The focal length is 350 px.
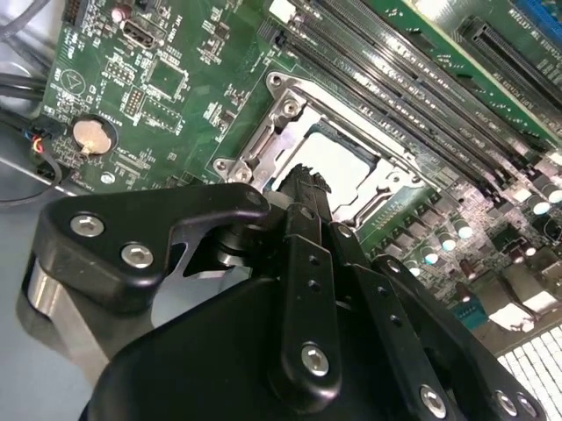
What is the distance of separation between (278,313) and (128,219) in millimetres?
39

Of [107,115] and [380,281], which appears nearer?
[380,281]

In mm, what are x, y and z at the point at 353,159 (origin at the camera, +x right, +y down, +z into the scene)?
(38, -26, 180)

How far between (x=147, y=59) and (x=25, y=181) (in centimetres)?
10.1

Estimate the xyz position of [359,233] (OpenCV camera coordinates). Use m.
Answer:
(0.050, 0.015, 0.217)

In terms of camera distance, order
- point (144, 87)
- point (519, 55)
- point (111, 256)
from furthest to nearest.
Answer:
point (144, 87) > point (519, 55) > point (111, 256)

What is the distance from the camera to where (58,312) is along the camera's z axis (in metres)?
0.069

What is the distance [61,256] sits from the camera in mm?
65

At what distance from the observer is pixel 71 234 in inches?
2.61

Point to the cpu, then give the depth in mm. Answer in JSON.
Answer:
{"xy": [341, 160], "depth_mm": 182}

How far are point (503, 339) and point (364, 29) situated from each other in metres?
0.209

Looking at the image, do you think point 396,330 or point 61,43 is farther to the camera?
point 61,43

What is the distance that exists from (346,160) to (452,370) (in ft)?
0.375

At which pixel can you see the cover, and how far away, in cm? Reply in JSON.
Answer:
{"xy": [262, 145], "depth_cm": 18.1}

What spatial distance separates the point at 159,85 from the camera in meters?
0.173

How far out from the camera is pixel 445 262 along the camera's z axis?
22.7 centimetres

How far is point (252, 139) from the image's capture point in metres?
0.182

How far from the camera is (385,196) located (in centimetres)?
19.5

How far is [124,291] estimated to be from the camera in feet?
0.213
